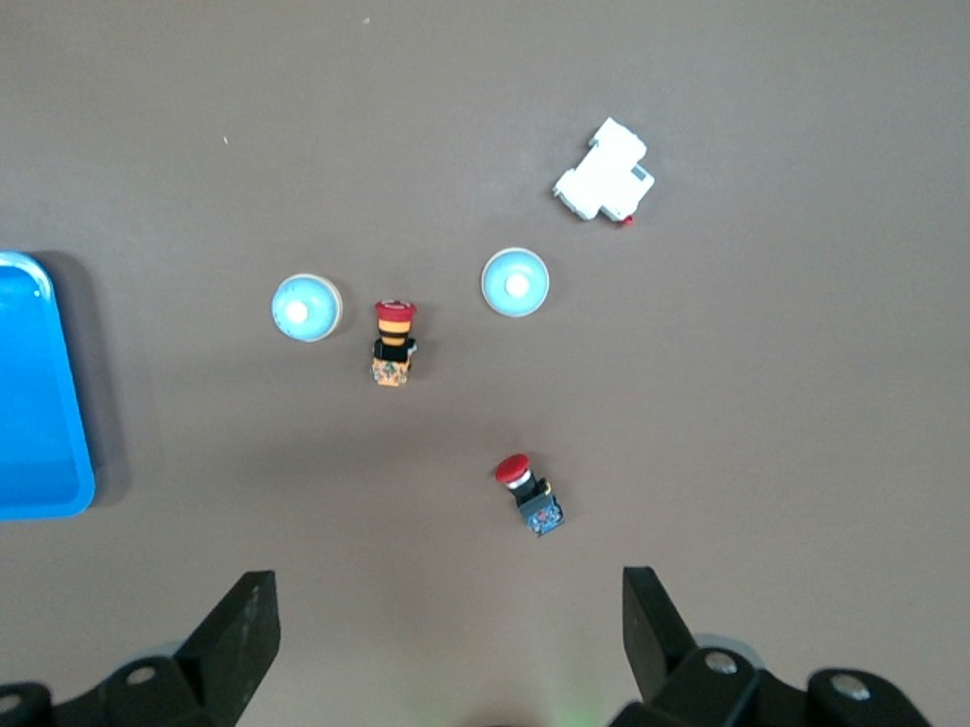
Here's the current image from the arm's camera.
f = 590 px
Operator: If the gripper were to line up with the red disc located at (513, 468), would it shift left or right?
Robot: right
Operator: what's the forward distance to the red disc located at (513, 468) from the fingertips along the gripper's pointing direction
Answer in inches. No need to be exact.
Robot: 16
